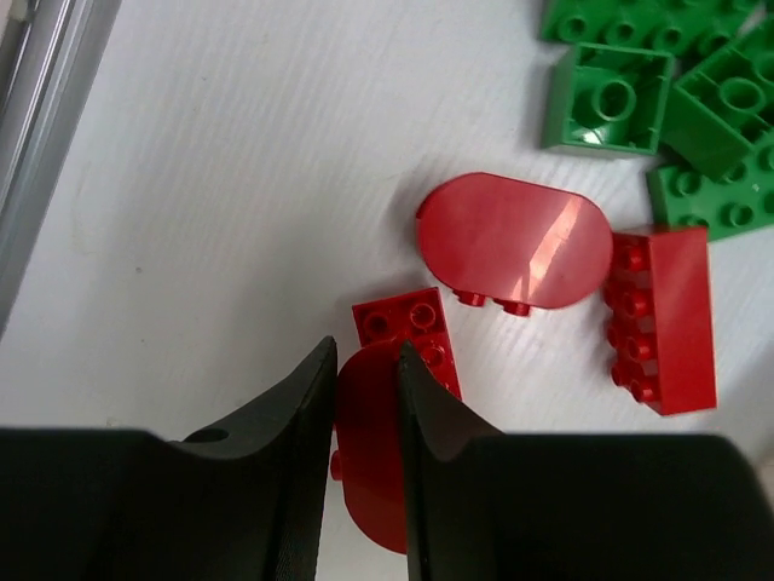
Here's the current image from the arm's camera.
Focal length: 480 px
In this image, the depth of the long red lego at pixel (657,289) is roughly 15.4 centimetres.
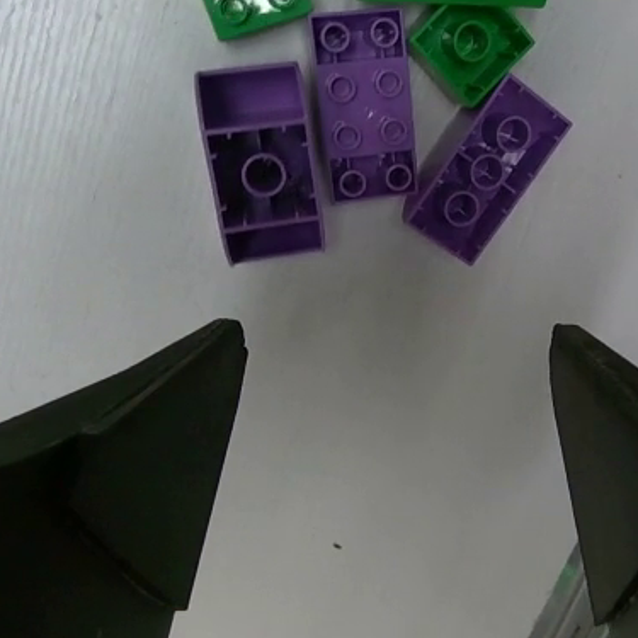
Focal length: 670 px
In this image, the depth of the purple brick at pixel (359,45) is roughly 22.3 centimetres.
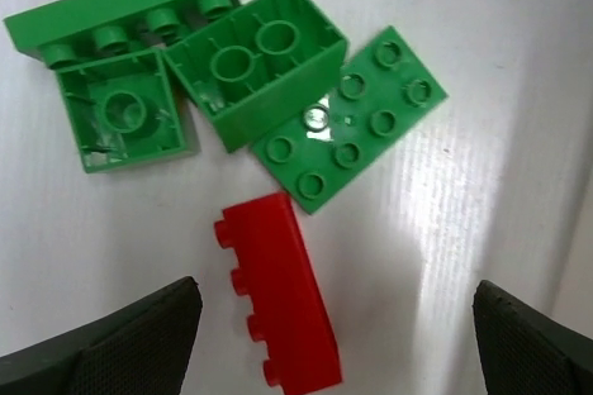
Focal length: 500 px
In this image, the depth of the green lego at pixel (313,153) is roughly 16.9 centimetres.
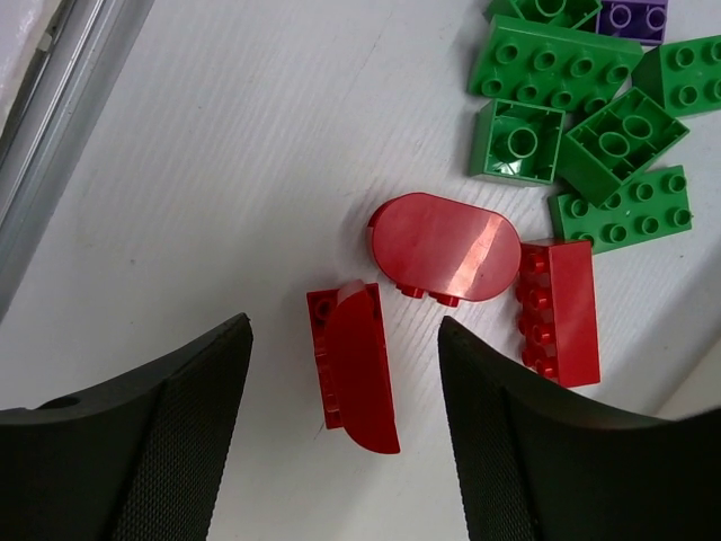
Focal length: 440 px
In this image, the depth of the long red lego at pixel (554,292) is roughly 18.7 centimetres.
